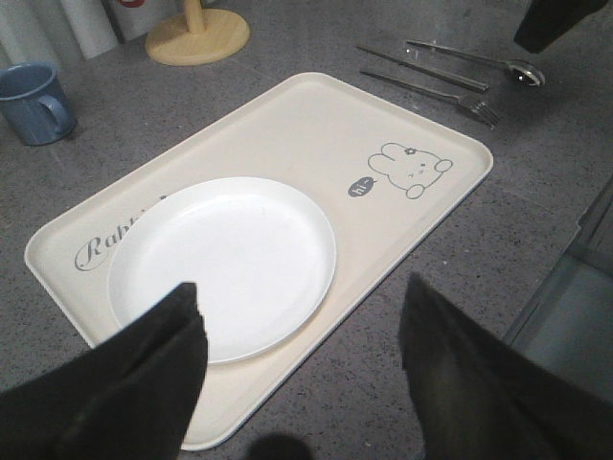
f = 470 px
Of the two, the point at (376, 49) and the point at (235, 252), the farther is the point at (376, 49).
Of the two, the point at (284, 222) and the point at (432, 38), the farther is the point at (432, 38).
Of the two, the point at (436, 88) and the point at (460, 160), the farther is the point at (436, 88).
From where the picture was taken, the point at (488, 213) is about 41.2cm away.
The real-world distance between the point at (488, 213) and the point at (436, 88) is approximately 20.4cm.
The straight-line distance between the point at (376, 49) and the point at (432, 38) is 7.7cm.
